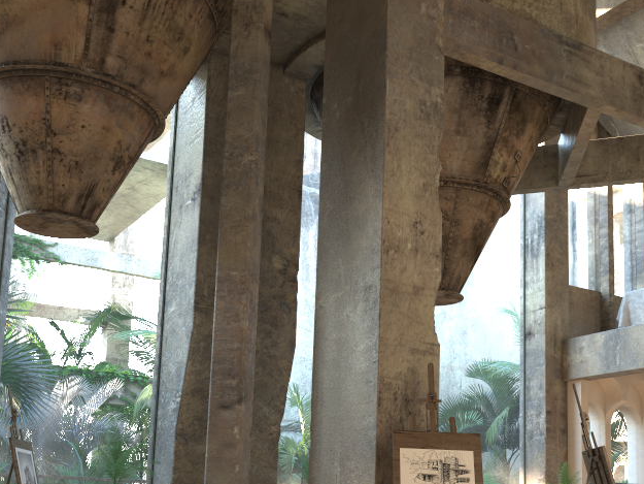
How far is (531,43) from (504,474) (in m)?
46.9

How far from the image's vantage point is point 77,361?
155 ft

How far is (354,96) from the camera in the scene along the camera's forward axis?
843 centimetres

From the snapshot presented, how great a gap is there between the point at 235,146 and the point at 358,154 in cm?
135

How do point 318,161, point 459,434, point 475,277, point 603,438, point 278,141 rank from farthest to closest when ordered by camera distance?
point 475,277 → point 318,161 → point 603,438 → point 278,141 → point 459,434

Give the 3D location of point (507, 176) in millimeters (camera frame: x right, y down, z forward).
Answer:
(2308, -792, 11422)

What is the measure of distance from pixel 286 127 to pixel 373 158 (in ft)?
12.7

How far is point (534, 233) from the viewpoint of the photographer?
636 inches

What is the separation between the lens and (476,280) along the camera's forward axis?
60.3m

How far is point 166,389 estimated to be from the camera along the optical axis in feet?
35.2

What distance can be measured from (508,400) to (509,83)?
48272 millimetres

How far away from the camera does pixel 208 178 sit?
1091cm

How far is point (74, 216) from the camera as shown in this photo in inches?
355

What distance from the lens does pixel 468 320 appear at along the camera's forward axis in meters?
57.9

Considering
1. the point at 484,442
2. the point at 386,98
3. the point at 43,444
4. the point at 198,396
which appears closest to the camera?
the point at 386,98

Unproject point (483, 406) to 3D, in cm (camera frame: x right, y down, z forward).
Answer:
(1014, 1022, 5573)

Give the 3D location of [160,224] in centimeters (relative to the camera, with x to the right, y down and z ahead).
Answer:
(-452, -45, 2573)

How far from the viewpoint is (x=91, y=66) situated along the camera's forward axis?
29.2 feet

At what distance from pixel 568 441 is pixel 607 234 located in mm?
3950

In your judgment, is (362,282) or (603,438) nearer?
(362,282)

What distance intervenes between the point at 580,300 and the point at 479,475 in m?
10.0

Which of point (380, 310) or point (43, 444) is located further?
point (43, 444)
